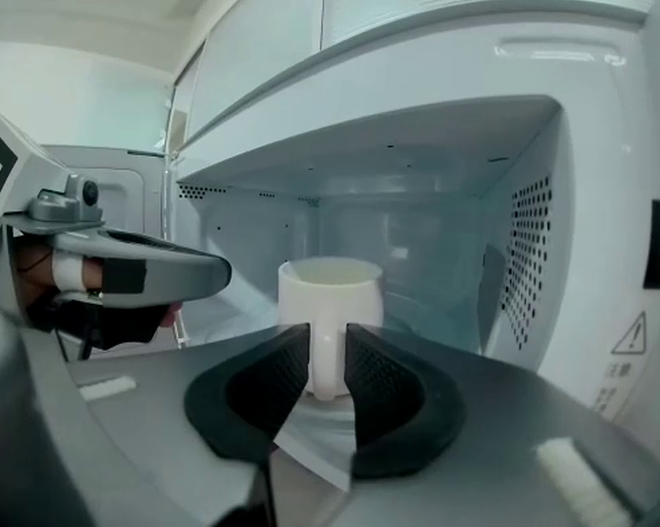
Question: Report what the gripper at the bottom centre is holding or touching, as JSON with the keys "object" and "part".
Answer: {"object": "white cup", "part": "handle"}

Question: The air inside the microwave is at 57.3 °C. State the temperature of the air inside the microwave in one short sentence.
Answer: The air inside the microwave is at 57.3 °C.

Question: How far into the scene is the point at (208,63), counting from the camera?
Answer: The depth at the point at (208,63) is 32.8 inches.

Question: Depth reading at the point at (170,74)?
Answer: In camera coordinates, the point at (170,74) has a depth of 52.5 inches.

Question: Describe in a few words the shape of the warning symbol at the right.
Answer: A triangle with an exclamation mark

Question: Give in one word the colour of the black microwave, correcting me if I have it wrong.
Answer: White

